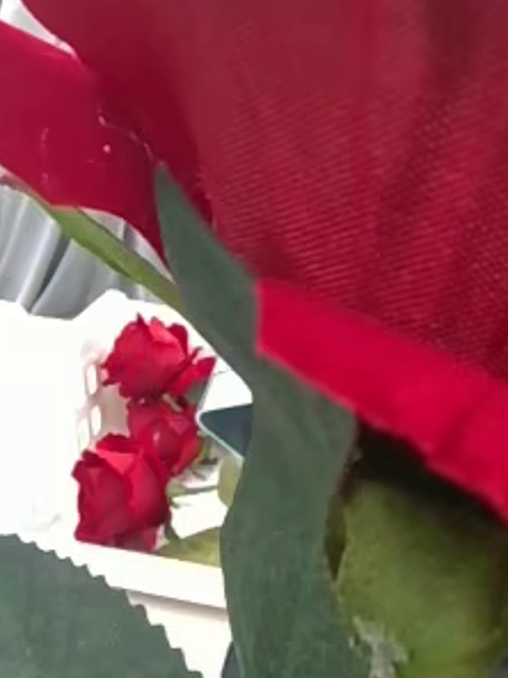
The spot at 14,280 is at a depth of 130.5cm.
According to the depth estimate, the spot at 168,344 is 74.4cm from the camera.
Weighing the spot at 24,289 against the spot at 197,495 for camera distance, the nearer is the spot at 197,495.
